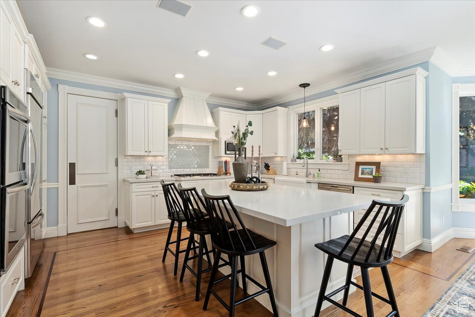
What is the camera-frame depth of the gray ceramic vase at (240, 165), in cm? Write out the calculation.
Edge pixels: (240, 146), (240, 183)
True size parallel to the image plane ≈ 40.2 cm
Apparent size = 183 − 146 = 37 px
Focal length ≈ 250 px
Distance from the camera = focal length × true size / apparent size = 250 × 40.2 / 37 = 271.6 cm
